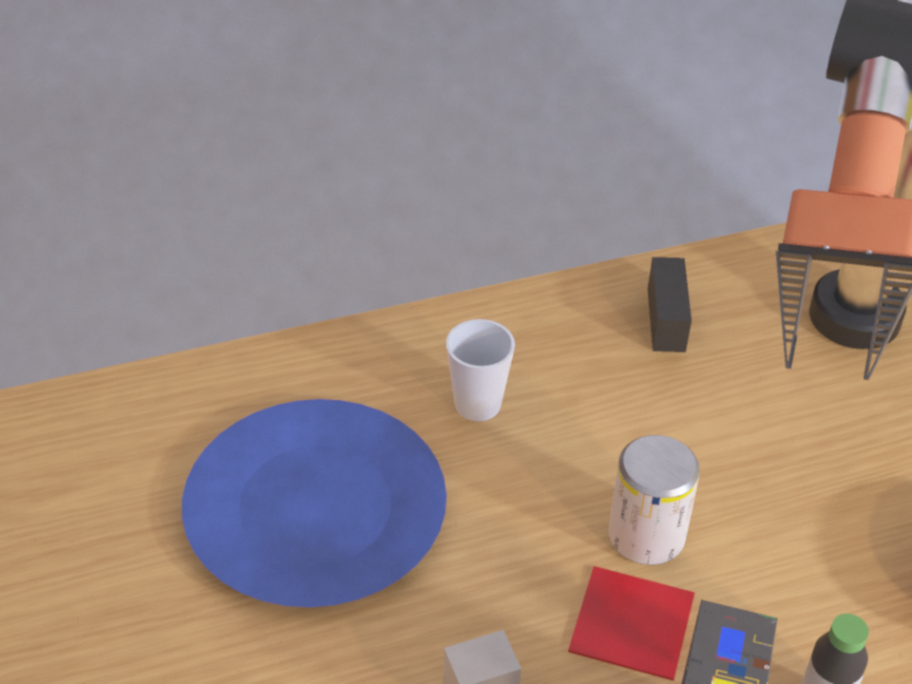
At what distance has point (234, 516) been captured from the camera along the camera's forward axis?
1.45 metres

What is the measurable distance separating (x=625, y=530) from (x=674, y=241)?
1.50 metres

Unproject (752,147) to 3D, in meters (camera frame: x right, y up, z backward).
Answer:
(0.599, 0.392, -3.032)

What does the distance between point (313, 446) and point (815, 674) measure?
21.30 inches

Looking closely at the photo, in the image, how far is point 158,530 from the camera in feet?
4.73

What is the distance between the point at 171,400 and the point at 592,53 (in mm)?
1918

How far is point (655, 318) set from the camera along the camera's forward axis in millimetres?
1612

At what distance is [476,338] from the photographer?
1535 mm

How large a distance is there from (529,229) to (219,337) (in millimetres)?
628

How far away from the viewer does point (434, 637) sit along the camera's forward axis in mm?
1362

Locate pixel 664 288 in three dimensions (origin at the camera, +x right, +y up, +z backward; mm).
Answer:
(225, 58, -1622)

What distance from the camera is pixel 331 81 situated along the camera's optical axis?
3161 millimetres

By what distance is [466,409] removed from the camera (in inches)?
60.47

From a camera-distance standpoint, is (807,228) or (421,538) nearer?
(807,228)

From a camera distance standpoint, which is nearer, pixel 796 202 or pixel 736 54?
pixel 796 202

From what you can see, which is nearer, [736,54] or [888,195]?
[888,195]

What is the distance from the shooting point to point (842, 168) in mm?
1214

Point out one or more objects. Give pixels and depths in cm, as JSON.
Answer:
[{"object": "plate", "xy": [313, 503], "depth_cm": 146.3}, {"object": "cup", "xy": [479, 382], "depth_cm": 149.4}]
